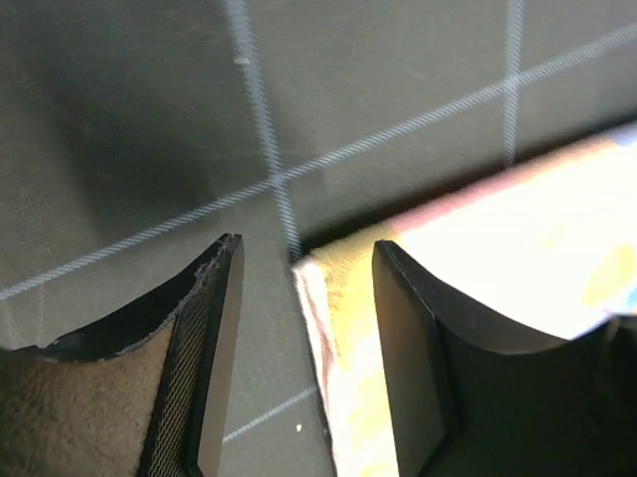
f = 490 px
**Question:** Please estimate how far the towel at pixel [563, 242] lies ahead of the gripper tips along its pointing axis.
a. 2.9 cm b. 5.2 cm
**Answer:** b

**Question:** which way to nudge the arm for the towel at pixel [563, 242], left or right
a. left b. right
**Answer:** b

